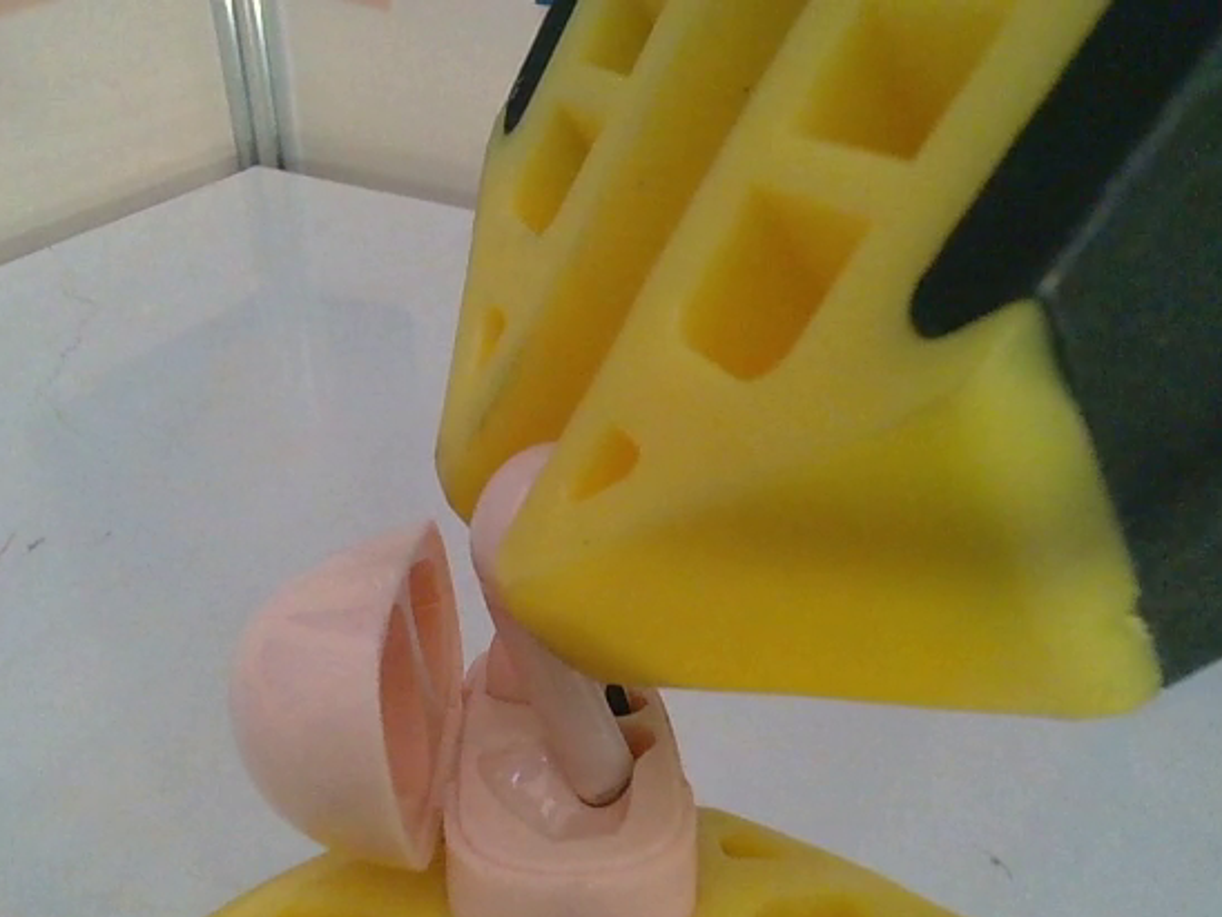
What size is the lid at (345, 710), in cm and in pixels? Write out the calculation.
Real span ≈ 2.4 cm
Opposite edges: (345, 554), (345, 851)
Span in the image = 851 - 554 = 297 px
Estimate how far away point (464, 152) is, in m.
0.667
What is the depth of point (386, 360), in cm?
44.9
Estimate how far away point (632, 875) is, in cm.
6.1
